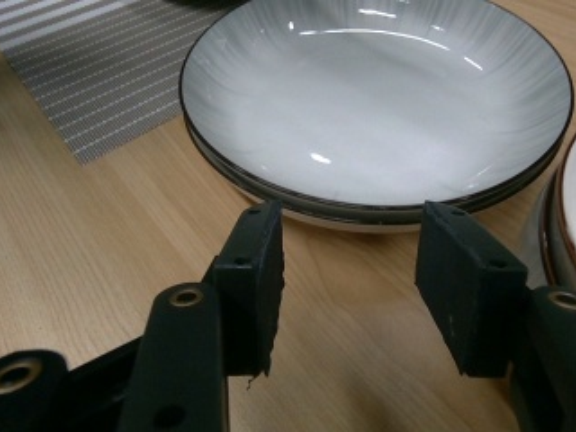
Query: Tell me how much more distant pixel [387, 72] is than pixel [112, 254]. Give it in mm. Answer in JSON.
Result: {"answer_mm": 45}
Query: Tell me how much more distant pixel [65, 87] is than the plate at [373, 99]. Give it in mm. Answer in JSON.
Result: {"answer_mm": 46}
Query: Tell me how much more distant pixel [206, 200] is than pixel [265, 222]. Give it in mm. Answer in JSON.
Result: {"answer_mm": 100}
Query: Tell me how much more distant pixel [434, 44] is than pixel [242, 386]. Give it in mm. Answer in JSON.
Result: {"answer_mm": 86}
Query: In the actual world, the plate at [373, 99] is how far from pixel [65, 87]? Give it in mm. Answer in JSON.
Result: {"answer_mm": 194}
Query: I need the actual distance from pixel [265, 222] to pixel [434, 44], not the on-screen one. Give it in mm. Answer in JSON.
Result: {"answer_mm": 192}
